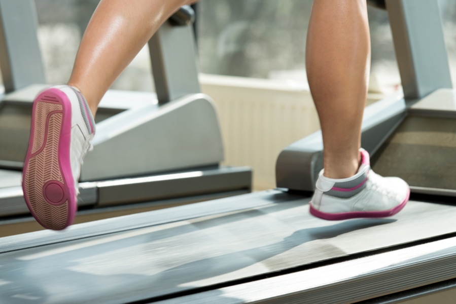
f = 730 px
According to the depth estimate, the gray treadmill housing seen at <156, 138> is 2.2 metres from the camera.
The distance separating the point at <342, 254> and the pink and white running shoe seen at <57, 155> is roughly 0.5 metres.
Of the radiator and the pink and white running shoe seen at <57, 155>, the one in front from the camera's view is the pink and white running shoe.
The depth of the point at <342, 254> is 1.4 metres.
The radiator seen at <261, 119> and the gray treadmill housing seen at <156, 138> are 0.9 metres apart.
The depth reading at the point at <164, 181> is 2.1 metres.
